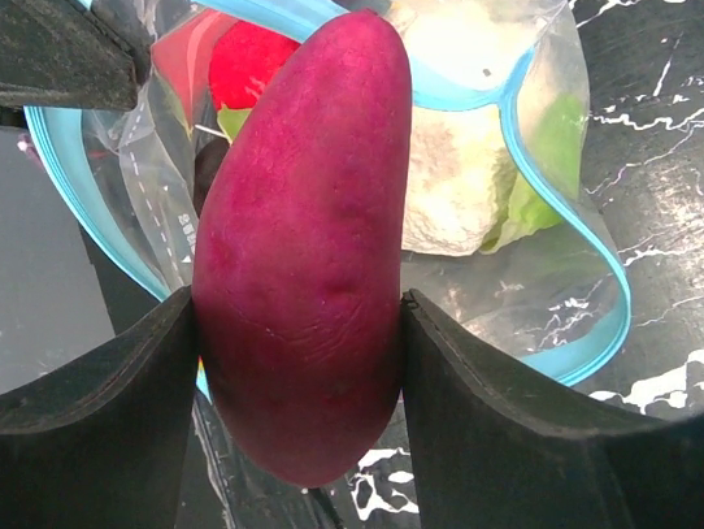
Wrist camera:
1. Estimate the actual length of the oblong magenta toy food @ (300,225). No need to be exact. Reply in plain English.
4 inches.
